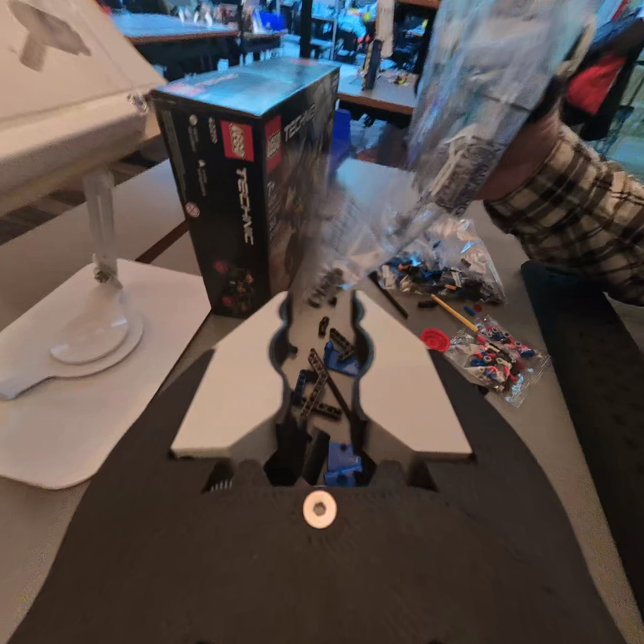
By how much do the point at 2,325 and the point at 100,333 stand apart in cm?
10.4

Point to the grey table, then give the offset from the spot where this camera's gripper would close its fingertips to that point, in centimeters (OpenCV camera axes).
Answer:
(542, 429), offset (20.7, 11.7, 10.2)

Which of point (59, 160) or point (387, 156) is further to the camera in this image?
point (387, 156)

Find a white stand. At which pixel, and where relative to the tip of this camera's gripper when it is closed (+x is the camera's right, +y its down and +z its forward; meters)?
(100, 279), offset (-0.236, -0.030, 0.136)

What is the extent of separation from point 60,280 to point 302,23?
146.3cm

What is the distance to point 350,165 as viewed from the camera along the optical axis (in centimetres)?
62.7

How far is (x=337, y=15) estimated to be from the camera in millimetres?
4068

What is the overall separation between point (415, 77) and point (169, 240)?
7.722 ft

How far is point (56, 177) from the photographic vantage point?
160mm

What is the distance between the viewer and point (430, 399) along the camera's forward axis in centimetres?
7.5

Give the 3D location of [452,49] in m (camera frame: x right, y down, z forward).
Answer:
(0.053, -0.111, 0.110)

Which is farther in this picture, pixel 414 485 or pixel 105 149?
pixel 105 149

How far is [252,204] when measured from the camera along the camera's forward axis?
20.1 centimetres

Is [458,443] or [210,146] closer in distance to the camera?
[458,443]

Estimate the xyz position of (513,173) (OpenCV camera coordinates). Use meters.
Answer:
(0.181, -0.141, 0.255)

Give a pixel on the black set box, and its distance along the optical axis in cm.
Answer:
[243, 181], 18.9 cm

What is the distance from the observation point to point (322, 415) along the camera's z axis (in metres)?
0.242

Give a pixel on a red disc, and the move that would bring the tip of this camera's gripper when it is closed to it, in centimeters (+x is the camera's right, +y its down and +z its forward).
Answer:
(434, 339), offset (12.3, 3.5, 14.3)

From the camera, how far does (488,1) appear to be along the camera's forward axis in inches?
3.43

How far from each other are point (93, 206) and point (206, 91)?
144mm

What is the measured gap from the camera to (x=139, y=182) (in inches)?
18.85
